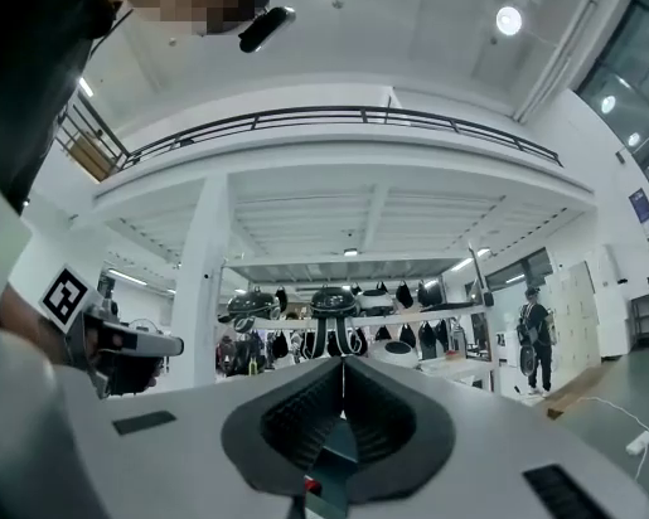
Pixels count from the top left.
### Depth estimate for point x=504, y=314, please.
332.0 cm

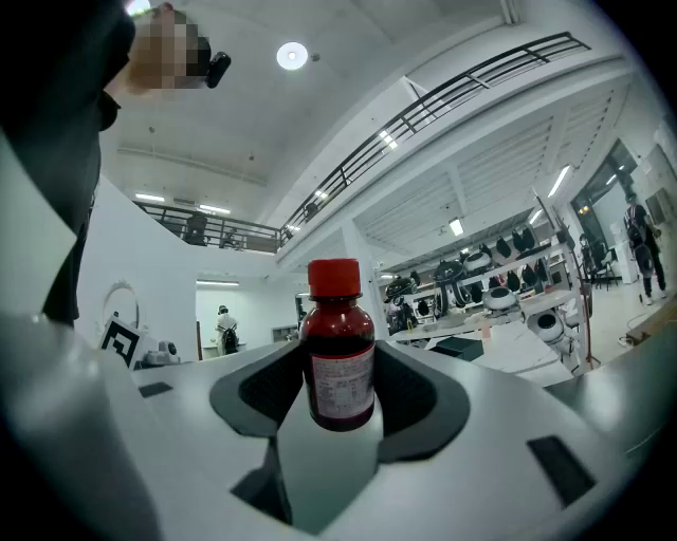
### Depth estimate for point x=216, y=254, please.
319.4 cm

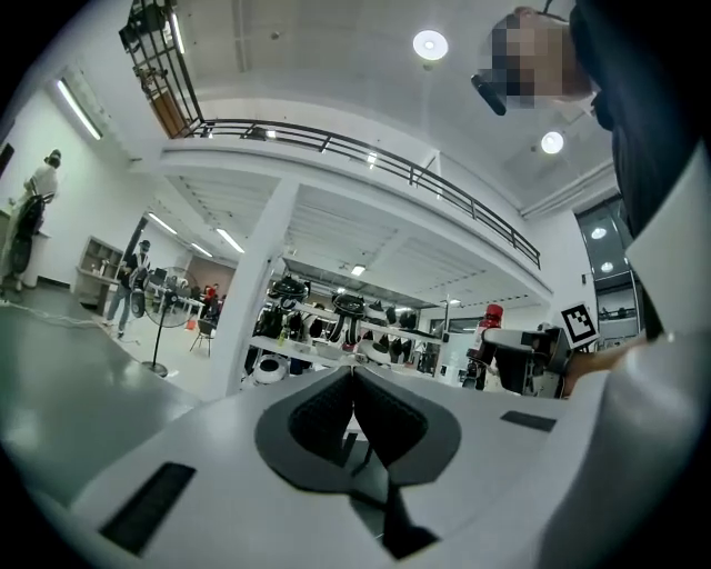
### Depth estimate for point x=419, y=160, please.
347.6 cm

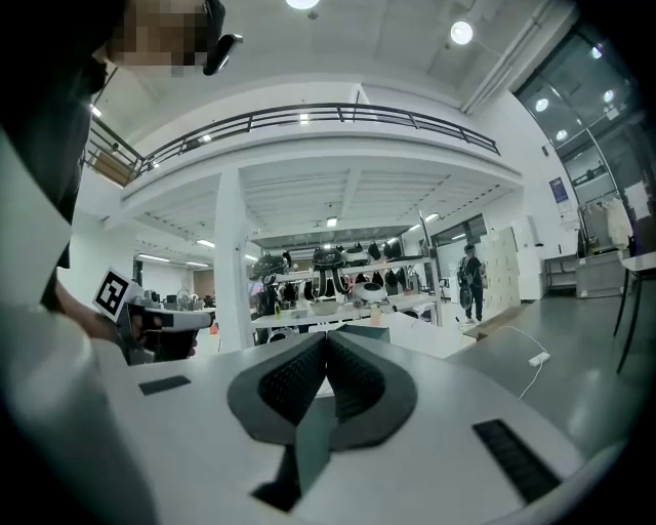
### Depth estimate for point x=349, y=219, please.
391.3 cm

